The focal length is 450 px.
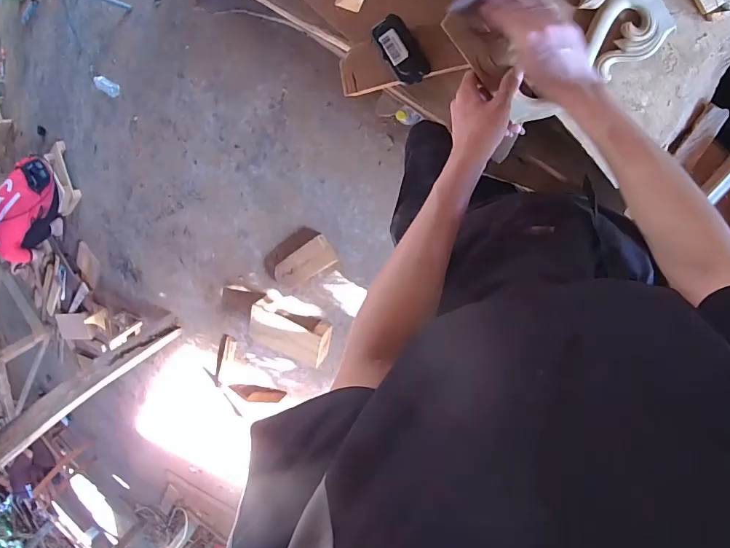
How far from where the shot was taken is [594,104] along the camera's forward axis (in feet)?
1.321

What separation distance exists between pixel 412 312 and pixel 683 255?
0.279 m

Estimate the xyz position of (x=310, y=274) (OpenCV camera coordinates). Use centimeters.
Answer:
(-22.3, 0.3, 182.8)

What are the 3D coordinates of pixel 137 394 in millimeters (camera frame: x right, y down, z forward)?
(-1658, 857, 2789)

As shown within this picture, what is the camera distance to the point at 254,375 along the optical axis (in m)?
2.175

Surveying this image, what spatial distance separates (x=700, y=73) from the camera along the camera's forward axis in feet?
1.493

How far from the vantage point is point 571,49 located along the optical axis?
41.5cm

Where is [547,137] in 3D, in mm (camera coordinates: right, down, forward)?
(312, -239, 705)

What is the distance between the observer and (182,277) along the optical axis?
2.136 m

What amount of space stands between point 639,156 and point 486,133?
0.187m

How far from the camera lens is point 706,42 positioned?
42.9 centimetres

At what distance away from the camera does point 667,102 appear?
48.7 centimetres

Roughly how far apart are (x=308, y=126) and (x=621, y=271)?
4.652 feet

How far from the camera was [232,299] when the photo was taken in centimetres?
205.6

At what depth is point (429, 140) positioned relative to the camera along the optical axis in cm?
86.8
